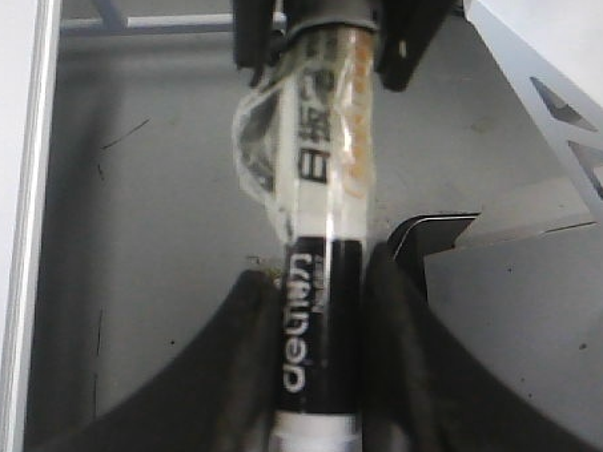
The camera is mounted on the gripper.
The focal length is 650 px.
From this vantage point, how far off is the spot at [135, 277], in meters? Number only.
1.079
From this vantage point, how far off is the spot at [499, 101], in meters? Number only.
1.140
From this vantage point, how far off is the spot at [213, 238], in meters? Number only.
1.091
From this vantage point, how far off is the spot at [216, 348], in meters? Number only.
0.095
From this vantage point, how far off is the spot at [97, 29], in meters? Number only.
1.089
